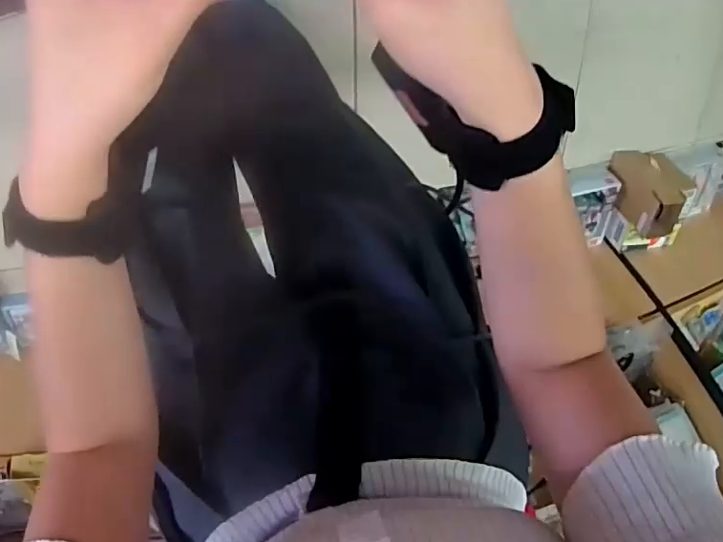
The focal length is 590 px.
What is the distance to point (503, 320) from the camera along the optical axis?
13.32 inches

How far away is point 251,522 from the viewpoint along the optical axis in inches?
15.33

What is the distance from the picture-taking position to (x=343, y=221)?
55.0cm

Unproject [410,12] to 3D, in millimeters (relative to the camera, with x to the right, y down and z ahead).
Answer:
(19, -86, 187)

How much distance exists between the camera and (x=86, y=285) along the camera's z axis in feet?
0.811

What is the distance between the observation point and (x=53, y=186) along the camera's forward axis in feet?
0.707

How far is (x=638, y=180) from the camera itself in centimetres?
150.0

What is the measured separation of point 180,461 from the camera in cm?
42.2

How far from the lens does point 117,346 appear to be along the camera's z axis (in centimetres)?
27.6

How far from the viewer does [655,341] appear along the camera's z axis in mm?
1484
